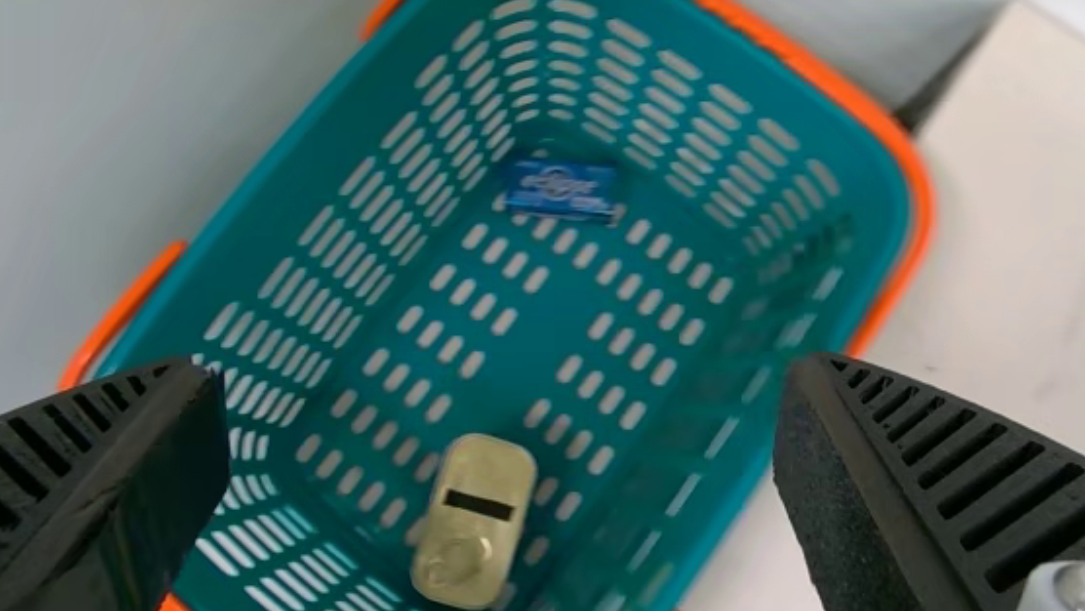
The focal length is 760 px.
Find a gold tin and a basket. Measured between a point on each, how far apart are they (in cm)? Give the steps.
Gold tin: at (475, 524), depth ≈ 45.6 cm
Basket: at (350, 125), depth ≈ 36.9 cm
Offset in the image plane ≈ 22.4 cm
Depth offset = 45.6 - 36.9 = 8.7 cm
Straight-line distance = sqrt(offset in the image plane^2 + depth offset^2) = sqrt(22.4^2 + 8.7^2) = 24.0 cm
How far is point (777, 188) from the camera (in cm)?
45.1
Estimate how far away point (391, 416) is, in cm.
51.6
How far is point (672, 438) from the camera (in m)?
0.452
